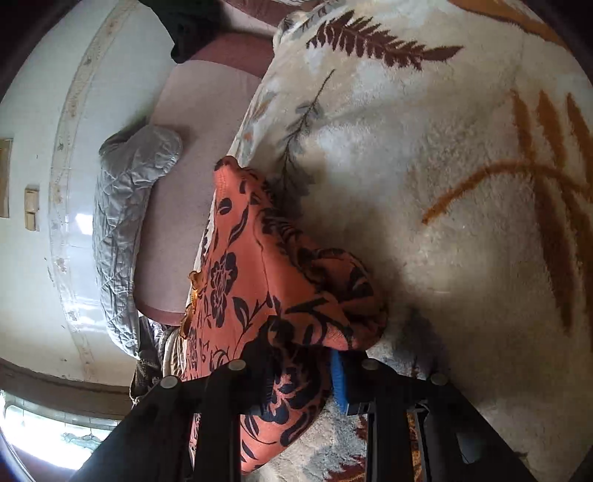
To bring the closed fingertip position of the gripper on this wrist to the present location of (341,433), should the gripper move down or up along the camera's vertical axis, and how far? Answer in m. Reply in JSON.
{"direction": "down", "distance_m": 0.071}

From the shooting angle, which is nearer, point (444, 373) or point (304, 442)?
point (444, 373)

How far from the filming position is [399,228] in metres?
0.085

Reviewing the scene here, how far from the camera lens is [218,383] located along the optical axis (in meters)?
0.067

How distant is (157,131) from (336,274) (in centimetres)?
46.9

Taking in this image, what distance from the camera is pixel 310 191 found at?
15.1 cm

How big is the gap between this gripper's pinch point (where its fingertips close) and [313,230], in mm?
58

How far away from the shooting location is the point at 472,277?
6.0 centimetres

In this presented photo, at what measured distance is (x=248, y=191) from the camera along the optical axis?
0.546 feet

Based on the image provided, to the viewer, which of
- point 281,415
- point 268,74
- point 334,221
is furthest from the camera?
point 268,74

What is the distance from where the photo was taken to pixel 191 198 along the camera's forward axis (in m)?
0.432

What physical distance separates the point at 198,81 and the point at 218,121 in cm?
11.0

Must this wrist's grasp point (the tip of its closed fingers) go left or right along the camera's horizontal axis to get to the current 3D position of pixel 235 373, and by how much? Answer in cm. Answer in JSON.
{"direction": "left", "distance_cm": 2.5}

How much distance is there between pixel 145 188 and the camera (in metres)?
0.365

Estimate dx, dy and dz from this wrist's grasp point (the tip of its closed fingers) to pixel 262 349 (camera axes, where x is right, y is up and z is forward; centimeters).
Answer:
(-1.6, 0.0, -4.2)

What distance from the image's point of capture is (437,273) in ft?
0.237

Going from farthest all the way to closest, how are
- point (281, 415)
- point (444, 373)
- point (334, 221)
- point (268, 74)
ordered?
point (268, 74)
point (334, 221)
point (281, 415)
point (444, 373)

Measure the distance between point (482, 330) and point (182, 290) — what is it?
0.619 m

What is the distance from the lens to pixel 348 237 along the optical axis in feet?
0.379

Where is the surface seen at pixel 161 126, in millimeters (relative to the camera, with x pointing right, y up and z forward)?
(-285, 274, 343)

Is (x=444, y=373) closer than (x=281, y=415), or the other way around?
(x=444, y=373)

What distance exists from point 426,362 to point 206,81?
524 mm

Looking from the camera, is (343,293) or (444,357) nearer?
(444,357)

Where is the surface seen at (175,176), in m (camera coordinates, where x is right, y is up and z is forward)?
(-0.256, 0.172, 0.392)

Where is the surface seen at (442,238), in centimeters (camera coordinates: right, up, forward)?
(5.0, 0.8, 6.8)

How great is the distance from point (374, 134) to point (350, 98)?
2.74 inches

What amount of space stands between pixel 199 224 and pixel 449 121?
0.499m
